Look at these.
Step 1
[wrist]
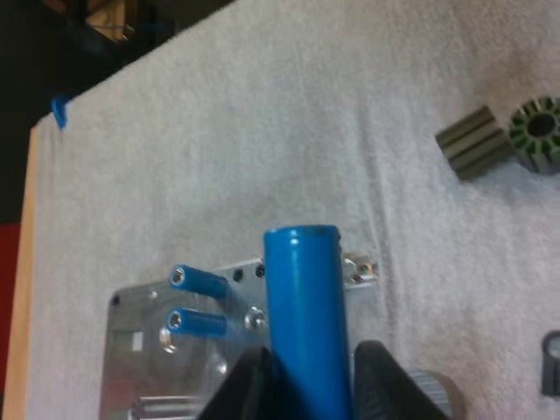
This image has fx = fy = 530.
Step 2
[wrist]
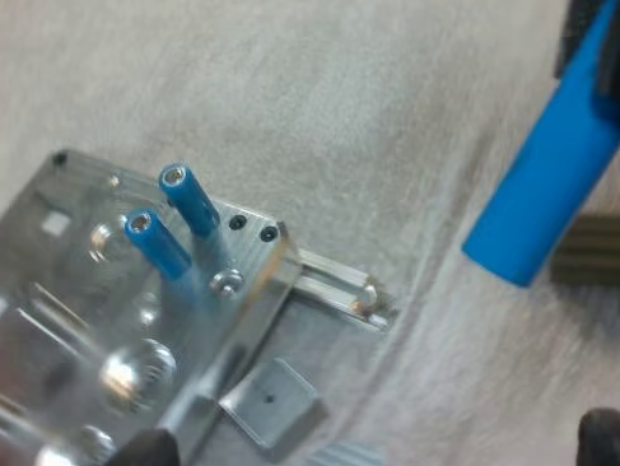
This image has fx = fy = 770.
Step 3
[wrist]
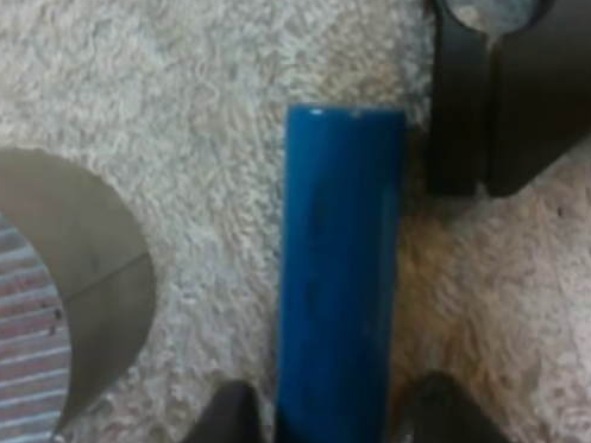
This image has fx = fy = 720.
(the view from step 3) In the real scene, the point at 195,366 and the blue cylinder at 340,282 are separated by 3.8 centimetres, point to point.
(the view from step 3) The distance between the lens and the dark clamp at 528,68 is 10.0 centimetres.
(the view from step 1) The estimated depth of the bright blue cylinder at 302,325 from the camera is 10.1 centimetres.
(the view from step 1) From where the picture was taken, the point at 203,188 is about 54.5 centimetres away.
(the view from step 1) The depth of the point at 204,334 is 39.5 centimetres.
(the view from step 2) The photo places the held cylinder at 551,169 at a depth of 16.4 centimetres.
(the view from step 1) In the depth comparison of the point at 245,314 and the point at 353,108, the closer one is the point at 245,314.
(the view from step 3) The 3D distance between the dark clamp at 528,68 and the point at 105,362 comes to 7.7 centimetres.
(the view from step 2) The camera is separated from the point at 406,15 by 57.9 centimetres.
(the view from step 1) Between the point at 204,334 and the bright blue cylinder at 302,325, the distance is 30.7 centimetres.
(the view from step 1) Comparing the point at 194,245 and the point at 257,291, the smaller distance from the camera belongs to the point at 257,291.
